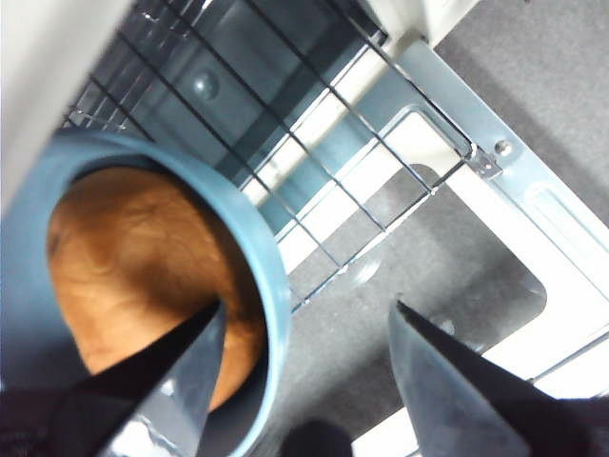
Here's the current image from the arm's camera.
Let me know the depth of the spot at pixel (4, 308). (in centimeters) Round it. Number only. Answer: 16
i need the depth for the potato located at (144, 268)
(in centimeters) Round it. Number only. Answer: 13
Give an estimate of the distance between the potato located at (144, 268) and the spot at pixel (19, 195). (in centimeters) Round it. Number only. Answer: 5
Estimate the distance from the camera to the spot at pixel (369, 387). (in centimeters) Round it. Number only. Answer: 27
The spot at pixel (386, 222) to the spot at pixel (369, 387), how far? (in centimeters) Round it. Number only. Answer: 11
